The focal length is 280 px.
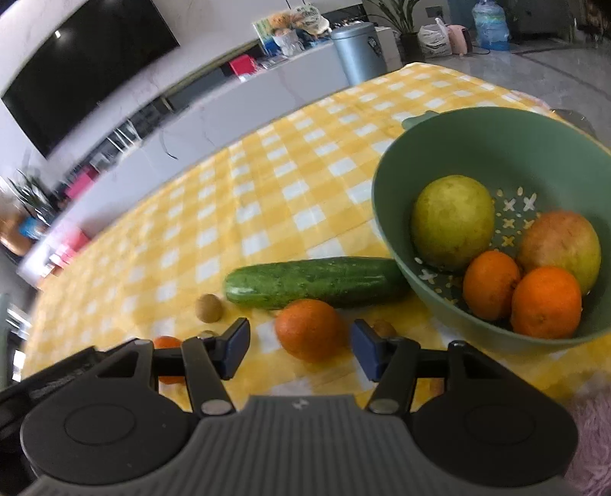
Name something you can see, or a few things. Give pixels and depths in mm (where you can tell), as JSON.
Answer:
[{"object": "cucumber", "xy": [317, 281], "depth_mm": 197}, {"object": "mango", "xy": [561, 244]}, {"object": "pear", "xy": [453, 221], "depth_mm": 160}, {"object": "small brown fruit", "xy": [209, 307], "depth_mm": 247}, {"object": "green bowl", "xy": [386, 214]}]

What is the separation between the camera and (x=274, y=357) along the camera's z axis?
21.0 cm

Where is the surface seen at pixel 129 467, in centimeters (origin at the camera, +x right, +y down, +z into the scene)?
(-3.0, 3.8, 3.4)

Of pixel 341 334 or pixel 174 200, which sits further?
pixel 174 200

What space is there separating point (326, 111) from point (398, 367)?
459 millimetres

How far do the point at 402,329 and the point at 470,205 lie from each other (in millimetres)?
95

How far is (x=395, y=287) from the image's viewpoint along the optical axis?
18.3 cm

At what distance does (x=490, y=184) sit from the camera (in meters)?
0.213

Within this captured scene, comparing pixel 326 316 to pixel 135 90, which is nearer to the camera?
pixel 326 316

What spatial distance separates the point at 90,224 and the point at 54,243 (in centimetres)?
43.1

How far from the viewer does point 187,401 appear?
0.208 metres

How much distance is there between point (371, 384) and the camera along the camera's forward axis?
0.561ft

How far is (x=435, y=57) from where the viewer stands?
4.792 ft

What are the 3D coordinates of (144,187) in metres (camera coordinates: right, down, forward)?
(-0.975, -0.429, 1.574)

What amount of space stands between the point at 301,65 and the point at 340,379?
164.0 cm

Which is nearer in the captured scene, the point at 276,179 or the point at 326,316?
the point at 326,316

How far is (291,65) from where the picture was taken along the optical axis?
1.343 metres

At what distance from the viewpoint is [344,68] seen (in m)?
1.325
